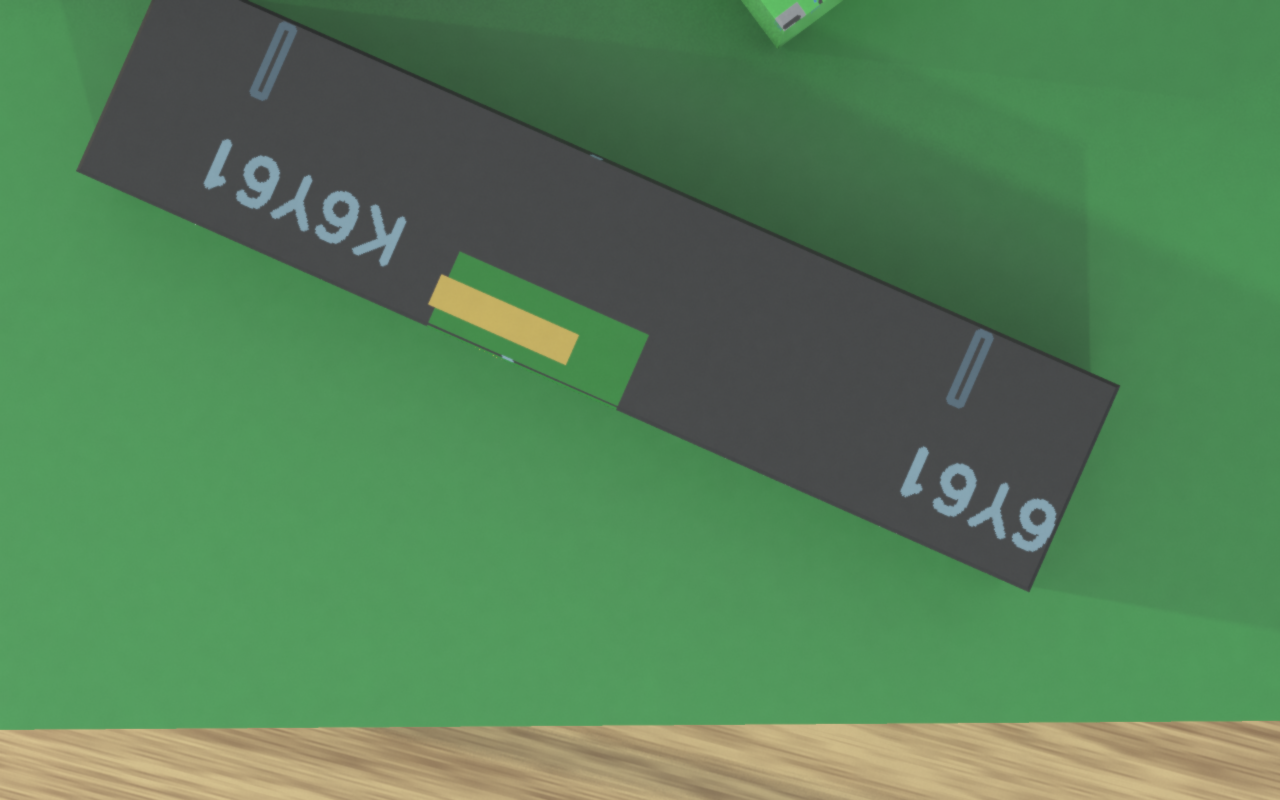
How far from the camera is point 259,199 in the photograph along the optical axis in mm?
605

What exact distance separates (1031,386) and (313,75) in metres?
0.152

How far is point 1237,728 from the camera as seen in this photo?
0.891 m

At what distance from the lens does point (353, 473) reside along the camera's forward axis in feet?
2.117

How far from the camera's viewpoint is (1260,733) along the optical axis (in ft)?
2.923

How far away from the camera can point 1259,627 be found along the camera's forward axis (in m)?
0.645

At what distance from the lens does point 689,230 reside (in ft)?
1.984

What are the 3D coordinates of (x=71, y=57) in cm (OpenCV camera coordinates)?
(-11.8, -7.1, 64.6)

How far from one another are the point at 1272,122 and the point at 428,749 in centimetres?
34.9

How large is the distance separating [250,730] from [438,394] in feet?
0.894

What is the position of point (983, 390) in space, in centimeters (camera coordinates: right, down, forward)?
(6.7, -0.2, 60.5)

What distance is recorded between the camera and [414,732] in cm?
89.1

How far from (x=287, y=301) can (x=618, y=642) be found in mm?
98

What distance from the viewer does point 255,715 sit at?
25.39 inches

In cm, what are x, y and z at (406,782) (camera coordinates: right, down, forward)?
(-6.7, 10.9, 89.1)

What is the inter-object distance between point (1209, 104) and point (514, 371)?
15.4 cm

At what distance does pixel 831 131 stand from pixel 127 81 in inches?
5.72

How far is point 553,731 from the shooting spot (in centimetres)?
89.1
